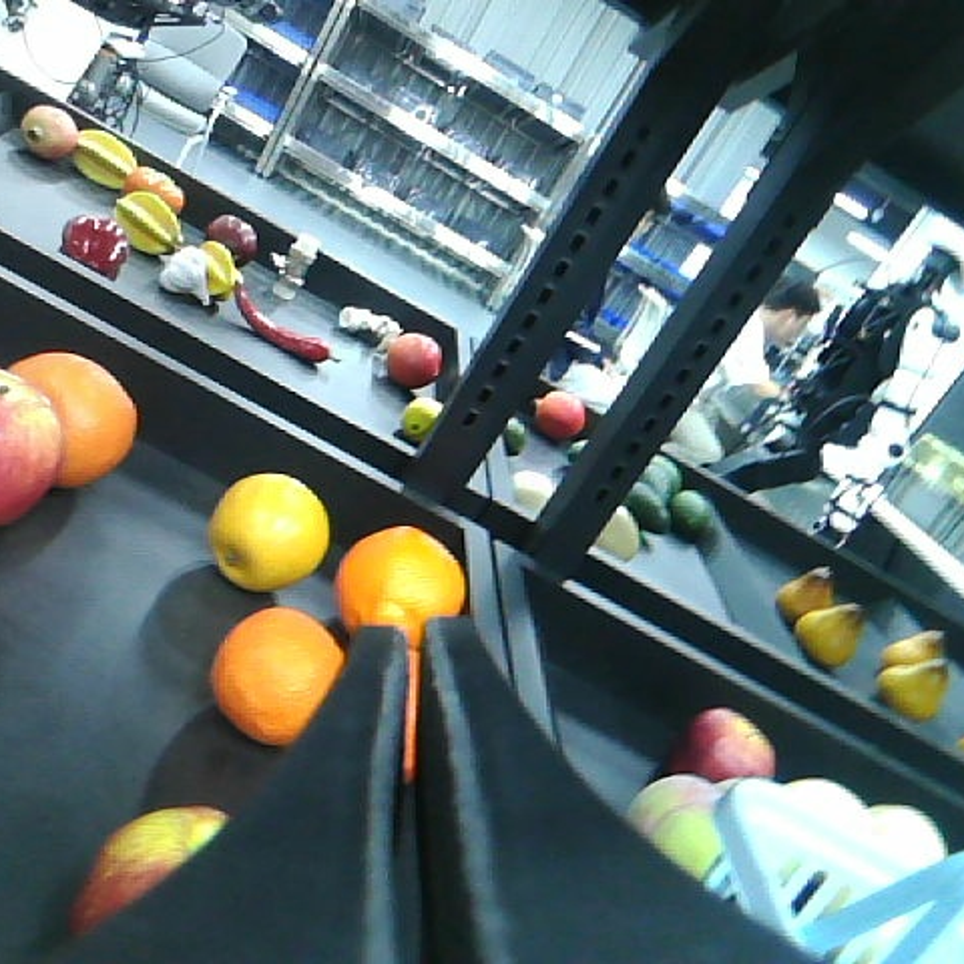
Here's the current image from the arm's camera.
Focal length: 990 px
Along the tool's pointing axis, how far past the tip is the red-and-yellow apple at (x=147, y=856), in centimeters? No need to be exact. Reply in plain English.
To be level with the red-and-yellow apple at (x=147, y=856), the gripper must still advance 18 cm.
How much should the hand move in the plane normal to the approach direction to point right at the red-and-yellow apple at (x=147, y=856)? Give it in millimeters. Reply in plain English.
To center the red-and-yellow apple at (x=147, y=856) on the tool axis, the gripper moves 92 mm to the left and 202 mm down.
